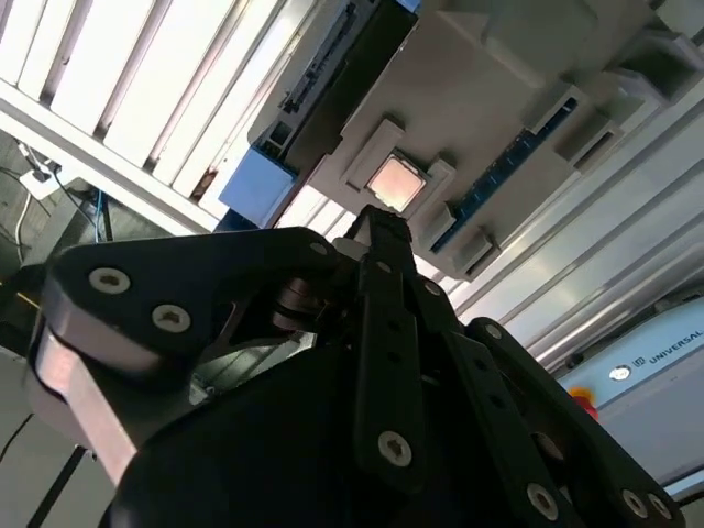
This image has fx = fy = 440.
Q: Along the viewing direction, how far away is the disk at [331, 84]? Answer in cm. Digits only.
A: 15.1
Q: What is the distance between the camera and the holder at [484, 76]? Answer in cm. Digits only.
A: 28.2
Q: How do the spot at [84, 362] and the spot at [574, 124] compare, which is closer to the camera?
A: spot at [84, 362]
Q: In this picture, how far from the camera is the spot at [613, 502]? Answer in cm. Digits only.
A: 7.9
Q: The spot at [582, 367] — depth? Answer in cm. Digits only.
A: 38.7
Q: Between the spot at [339, 54] and the spot at [513, 242], which is nearer the lens?
A: spot at [339, 54]
Q: How far from the spot at [339, 54] is the holder at [484, 76]? Answer in cm. Digits only.
A: 17.1
